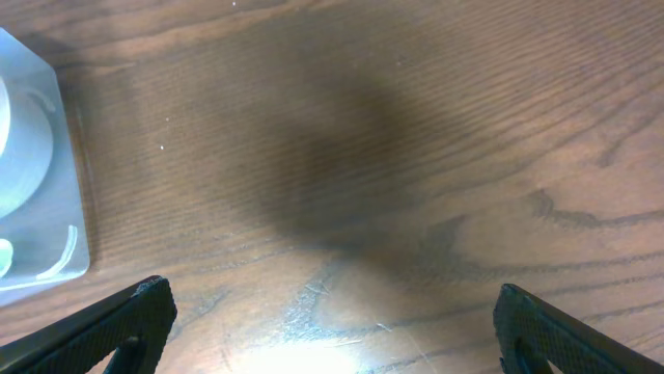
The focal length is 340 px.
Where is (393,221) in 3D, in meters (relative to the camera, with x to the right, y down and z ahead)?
(0.042, 0.023, 0.217)

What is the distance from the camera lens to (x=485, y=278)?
0.680 feet

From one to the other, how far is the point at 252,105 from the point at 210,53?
55mm

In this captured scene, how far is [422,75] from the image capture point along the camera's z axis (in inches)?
9.43

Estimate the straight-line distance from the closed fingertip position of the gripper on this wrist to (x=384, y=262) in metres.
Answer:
0.12

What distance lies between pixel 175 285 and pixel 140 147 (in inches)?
3.91

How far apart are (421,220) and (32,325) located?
0.25m

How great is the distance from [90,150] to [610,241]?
351 mm

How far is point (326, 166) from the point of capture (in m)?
0.23

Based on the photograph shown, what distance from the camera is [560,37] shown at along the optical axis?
24.2cm

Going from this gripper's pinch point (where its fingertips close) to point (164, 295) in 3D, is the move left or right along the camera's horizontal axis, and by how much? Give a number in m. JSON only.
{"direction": "left", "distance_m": 0.046}

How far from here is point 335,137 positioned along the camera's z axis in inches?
9.12

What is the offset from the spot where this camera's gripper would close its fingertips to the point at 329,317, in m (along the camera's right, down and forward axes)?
(0.000, 0.046, 0.111)

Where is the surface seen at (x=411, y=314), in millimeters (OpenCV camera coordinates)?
(50, 78, 205)

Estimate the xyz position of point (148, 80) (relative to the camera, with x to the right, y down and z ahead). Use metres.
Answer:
(-0.133, -0.078, 0.247)

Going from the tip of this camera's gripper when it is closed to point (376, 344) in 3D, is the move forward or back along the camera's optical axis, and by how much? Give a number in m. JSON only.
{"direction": "forward", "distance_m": 0.106}

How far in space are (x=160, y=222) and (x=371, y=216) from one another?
140mm

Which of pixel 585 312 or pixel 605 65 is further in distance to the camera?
pixel 605 65

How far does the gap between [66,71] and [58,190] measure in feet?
0.31

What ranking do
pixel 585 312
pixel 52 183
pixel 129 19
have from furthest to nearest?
pixel 129 19 → pixel 52 183 → pixel 585 312

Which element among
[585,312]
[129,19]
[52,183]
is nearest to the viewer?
[585,312]

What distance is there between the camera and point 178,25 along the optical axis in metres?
0.26

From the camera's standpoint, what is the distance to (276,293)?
21.0cm

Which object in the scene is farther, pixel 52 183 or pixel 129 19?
pixel 129 19

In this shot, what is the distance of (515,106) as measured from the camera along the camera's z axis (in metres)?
0.23

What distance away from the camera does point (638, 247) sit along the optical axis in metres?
0.21
